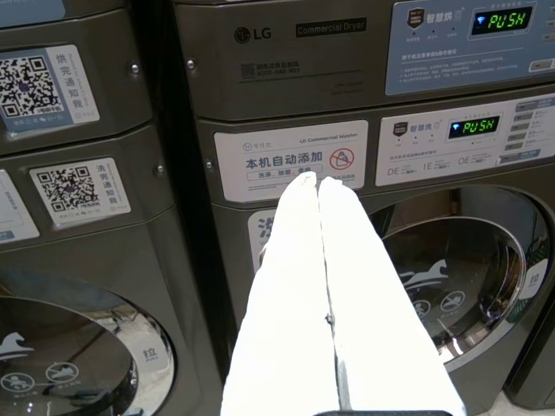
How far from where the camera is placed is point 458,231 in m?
0.727

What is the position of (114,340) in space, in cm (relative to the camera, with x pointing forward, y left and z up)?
(74.3, 27.6, -22.4)

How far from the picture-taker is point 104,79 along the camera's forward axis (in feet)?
1.574

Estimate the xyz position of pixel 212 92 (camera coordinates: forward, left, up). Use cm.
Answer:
(50.8, 7.4, 13.1)

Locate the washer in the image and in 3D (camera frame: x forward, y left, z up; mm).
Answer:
(452, 283), at (812, -322, -139)

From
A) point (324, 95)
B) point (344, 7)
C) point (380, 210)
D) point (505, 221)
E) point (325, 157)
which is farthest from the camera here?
point (505, 221)

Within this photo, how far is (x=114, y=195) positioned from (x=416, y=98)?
1.297 ft

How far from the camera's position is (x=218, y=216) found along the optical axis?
631mm

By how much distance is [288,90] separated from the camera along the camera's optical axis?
50.9 centimetres

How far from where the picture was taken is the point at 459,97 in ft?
1.817

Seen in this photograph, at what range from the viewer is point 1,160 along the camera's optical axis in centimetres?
49.9

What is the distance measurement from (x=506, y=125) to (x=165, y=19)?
45.3 cm

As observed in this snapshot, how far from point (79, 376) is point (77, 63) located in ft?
1.904

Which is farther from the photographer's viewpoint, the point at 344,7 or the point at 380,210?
the point at 380,210

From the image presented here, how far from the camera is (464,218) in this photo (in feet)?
2.313

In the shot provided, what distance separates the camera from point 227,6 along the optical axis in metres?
0.445

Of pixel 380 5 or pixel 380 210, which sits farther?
pixel 380 210

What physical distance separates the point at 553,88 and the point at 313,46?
1.092 feet
